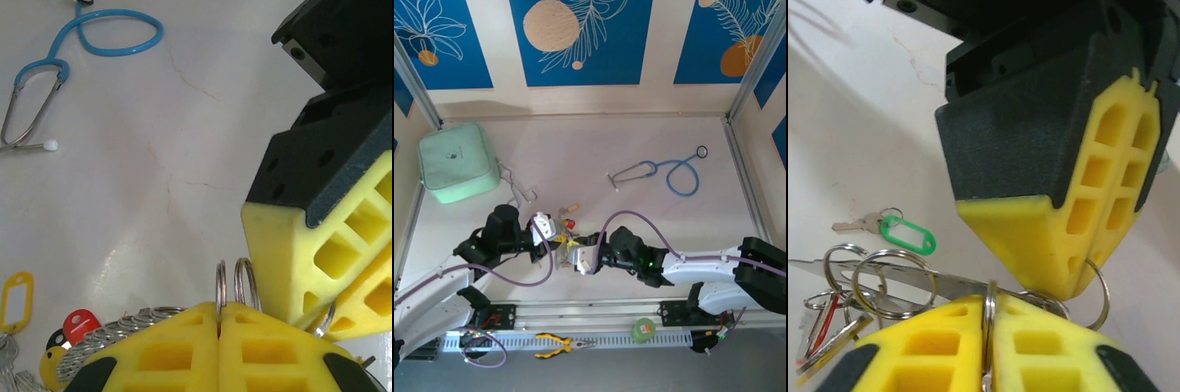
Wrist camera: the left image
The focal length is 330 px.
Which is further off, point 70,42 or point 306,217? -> Point 70,42
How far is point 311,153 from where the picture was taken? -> 9.2cm
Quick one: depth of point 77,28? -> 50.9cm
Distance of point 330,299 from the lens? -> 8.7cm
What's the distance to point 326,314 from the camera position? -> 8.8cm
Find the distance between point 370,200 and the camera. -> 7.9cm
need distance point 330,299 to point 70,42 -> 52.3cm
